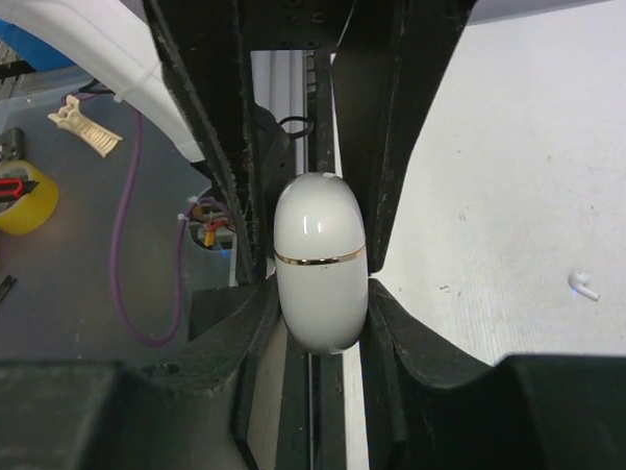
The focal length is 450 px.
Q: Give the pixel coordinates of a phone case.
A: No phone case in view, so I can't say.
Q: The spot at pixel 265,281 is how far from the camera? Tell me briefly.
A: Roughly 13.4 cm from the viewpoint.
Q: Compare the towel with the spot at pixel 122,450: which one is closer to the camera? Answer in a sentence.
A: I don't see the towel anywhere in the frame.
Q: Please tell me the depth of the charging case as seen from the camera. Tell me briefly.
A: Maybe 10.3 cm.
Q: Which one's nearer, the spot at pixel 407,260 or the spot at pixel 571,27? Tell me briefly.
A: Closer: the spot at pixel 407,260
